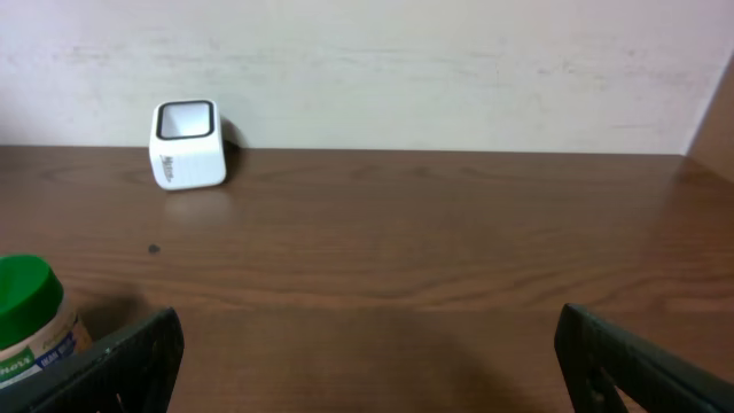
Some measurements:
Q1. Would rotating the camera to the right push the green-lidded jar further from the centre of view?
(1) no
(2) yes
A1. (2) yes

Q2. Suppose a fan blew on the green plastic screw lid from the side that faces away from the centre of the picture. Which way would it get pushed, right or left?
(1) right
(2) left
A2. (1) right

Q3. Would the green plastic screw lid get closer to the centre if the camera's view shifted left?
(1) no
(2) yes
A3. (2) yes

